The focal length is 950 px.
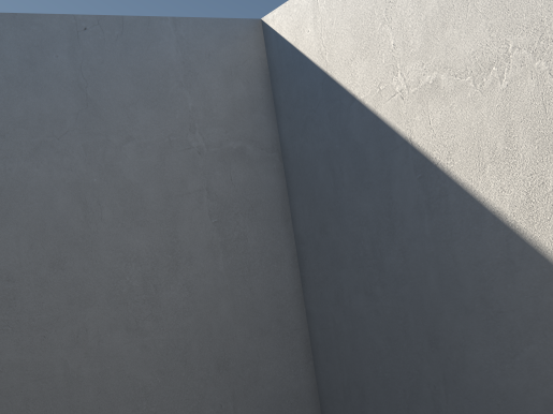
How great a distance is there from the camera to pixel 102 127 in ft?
18.1

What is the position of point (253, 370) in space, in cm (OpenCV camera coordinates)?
(-14, 100, 575)

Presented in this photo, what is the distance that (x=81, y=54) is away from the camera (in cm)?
553

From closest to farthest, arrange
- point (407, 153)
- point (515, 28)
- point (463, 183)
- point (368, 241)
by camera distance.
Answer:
point (515, 28), point (463, 183), point (407, 153), point (368, 241)

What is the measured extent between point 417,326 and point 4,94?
8.39 ft

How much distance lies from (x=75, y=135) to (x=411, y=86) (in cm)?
191

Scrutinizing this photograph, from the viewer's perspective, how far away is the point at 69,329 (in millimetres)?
5250

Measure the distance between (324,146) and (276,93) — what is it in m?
0.63

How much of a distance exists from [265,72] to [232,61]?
0.24 m

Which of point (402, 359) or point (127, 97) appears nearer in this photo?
point (402, 359)

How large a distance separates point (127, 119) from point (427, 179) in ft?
6.05

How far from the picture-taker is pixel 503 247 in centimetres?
439

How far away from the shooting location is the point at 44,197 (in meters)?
5.30

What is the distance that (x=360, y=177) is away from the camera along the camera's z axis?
211 inches

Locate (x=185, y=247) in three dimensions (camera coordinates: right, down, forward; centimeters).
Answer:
(-54, 24, 566)

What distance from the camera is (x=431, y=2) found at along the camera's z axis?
15.4 ft

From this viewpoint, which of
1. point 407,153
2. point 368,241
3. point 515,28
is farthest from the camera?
point 368,241

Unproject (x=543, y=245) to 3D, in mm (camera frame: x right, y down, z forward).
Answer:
(1189, 168, 4162)

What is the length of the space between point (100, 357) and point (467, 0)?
108 inches

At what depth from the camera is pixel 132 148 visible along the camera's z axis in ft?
18.3

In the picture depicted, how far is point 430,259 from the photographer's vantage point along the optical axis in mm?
4866

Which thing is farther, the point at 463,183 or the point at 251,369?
the point at 251,369

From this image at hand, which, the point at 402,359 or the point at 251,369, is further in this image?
the point at 251,369
